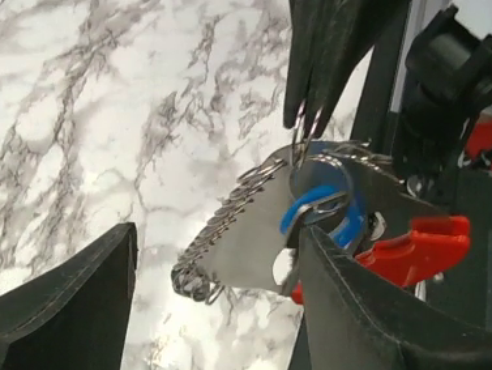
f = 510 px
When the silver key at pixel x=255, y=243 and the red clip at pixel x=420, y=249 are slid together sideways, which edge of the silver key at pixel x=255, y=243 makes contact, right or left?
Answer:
right
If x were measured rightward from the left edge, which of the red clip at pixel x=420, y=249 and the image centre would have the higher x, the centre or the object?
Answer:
the object
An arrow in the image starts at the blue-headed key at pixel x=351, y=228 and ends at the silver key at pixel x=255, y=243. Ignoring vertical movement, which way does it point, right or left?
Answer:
left
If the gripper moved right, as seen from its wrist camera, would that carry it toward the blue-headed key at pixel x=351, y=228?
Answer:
yes
